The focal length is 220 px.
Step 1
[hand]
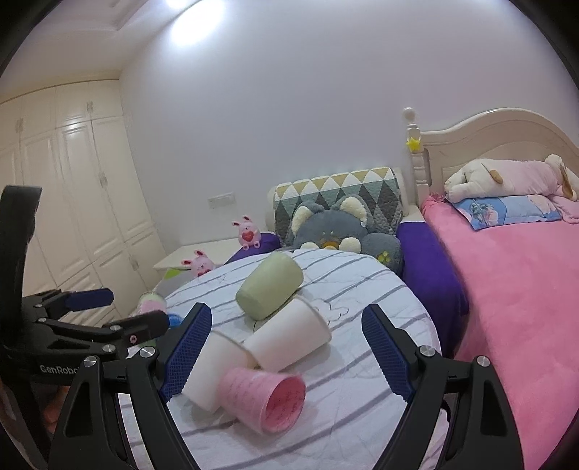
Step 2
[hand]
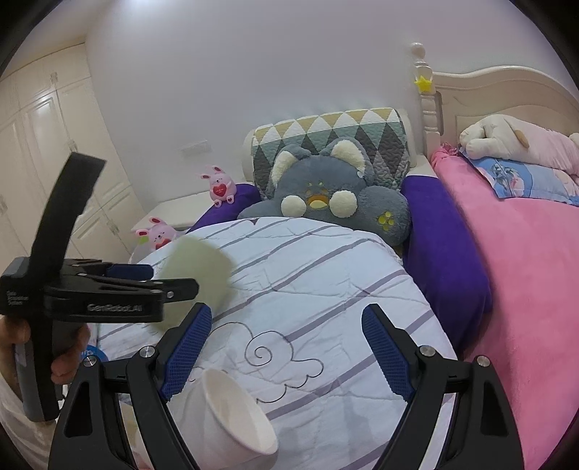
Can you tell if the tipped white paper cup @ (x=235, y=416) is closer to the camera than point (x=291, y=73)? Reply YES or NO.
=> YES.
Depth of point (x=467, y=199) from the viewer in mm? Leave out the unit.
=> 488
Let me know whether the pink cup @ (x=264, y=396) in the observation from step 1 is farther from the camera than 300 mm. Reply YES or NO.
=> NO.
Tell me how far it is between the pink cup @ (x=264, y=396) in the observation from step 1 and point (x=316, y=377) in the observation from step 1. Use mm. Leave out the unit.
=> 88
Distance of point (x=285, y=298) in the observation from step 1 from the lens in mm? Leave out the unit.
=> 354
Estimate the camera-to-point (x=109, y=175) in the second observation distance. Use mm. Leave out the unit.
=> 1417
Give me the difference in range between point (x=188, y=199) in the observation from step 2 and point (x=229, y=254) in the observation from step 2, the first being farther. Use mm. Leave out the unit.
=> 1129
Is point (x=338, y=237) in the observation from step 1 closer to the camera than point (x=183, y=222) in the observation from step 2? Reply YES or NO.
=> YES.
